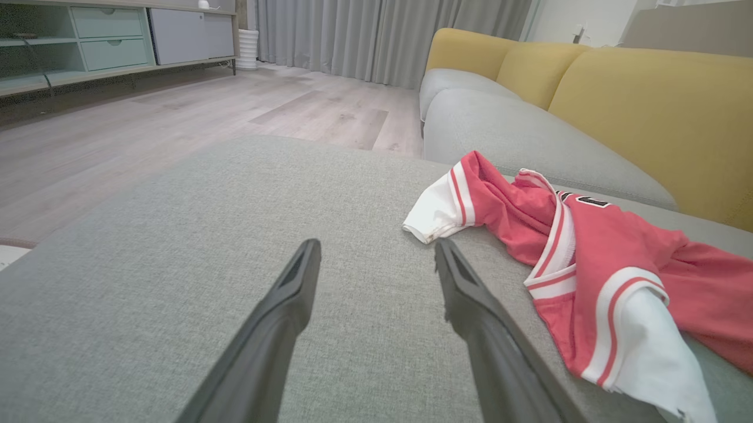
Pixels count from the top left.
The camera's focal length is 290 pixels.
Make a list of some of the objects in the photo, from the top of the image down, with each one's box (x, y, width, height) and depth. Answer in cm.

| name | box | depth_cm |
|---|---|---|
| gray curtain | [257, 0, 274, 88] | 328.2 |
| white ribbed pot | [236, 29, 23, 41] | 273.3 |
| yellow and gray sofa | [419, 29, 334, 202] | 75.6 |
| red and white jersey | [404, 152, 349, 270] | 18.3 |

